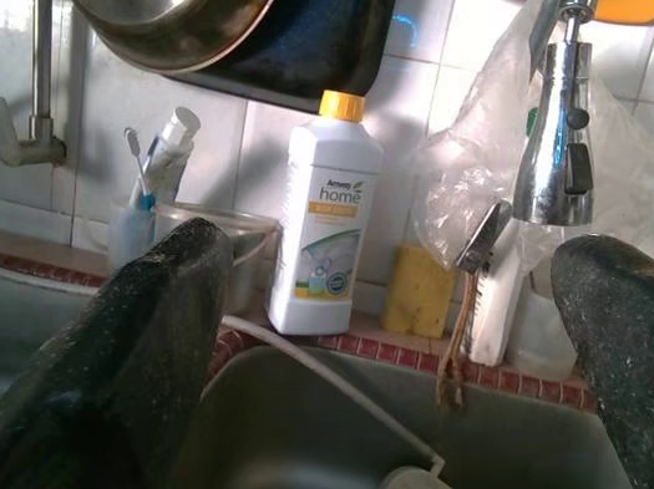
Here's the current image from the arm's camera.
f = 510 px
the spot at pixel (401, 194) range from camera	20.7 in
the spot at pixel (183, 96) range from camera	21.4 in
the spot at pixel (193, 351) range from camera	3.3 in
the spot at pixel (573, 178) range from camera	11.7 in
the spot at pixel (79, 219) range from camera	23.5 in
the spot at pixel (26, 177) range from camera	23.5 in
